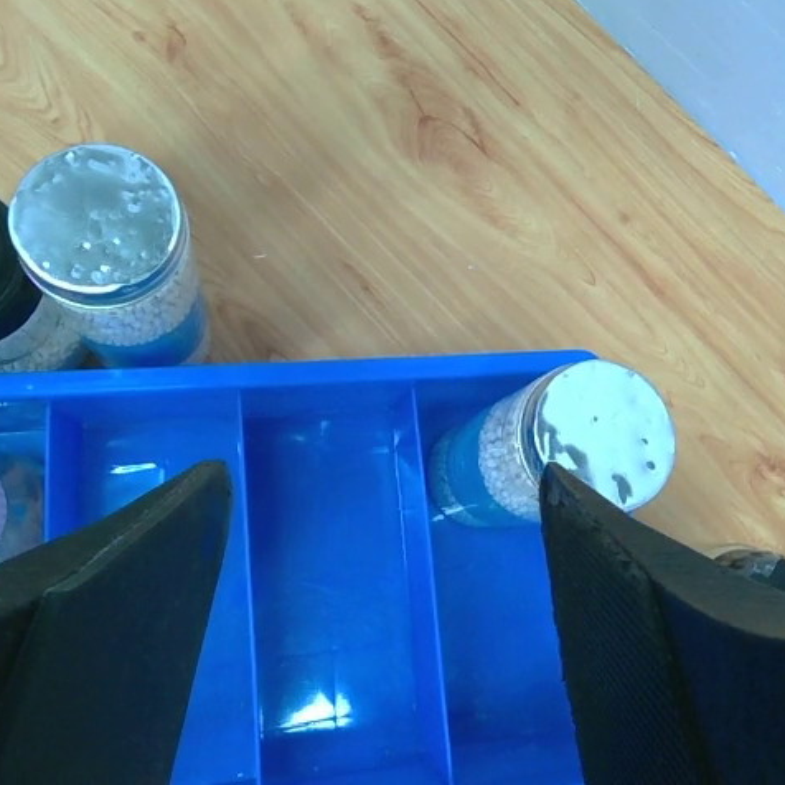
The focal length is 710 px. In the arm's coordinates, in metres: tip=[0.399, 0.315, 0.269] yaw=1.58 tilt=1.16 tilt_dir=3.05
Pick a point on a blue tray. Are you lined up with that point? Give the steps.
Blue tray: at (380, 678)
Where the gripper would land if lowered vertically: (298, 545)
Offset right in the picture ≈ 0.045 m
Offset up in the picture ≈ -0.066 m
Picture right, in the arm's axes = (cos(yaw), sin(yaw)) = (cos(1.58), sin(1.58)) = (-0.009, 1.000)
Picture up, in the arm's axes = (-sin(yaw), cos(yaw)) = (-1.000, -0.009)
Move = offset right × picture right + offset up × picture up = 0.045 × (-0.009, 1.000) + (-0.066) × (-1.000, -0.009) = (0.066, 0.046) m
New position = tip + move = (0.399, 0.315) + (0.066, 0.046) = (0.465, 0.361) m
Length of the move = √(0.066² + 0.046²) = 0.080 m
Lined up (within 0.02 m)? 0.080 ≥ 0.02, so no
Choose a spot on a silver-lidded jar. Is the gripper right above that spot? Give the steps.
Silver-lidded jar: at (99, 216)
Where the gripper would land if lowered vertically: (298, 545)
Offset right in the picture ≈ -0.083 m
Offset up in the picture ≈ 0.101 m
Picture right, in the arm's axes = (cos(yaw), sin(yaw)) = (cos(1.58), sin(1.58)) = (-0.009, 1.000)
Picture up, in the arm's axes = (-sin(yaw), cos(yaw)) = (-1.000, -0.009)
Move = offset right × picture right + offset up × picture up = -0.083 × (-0.009, 1.000) + 0.101 × (-1.000, -0.009) = (-0.100, -0.084) m
New position = tip + move = (0.399, 0.315) + (-0.100, -0.084) = (0.299, 0.231) m
Length of the move = √((-0.100)² + (-0.084)²) = 0.131 m
Lined up (within 0.02 m)? 0.131 ≥ 0.02, so no
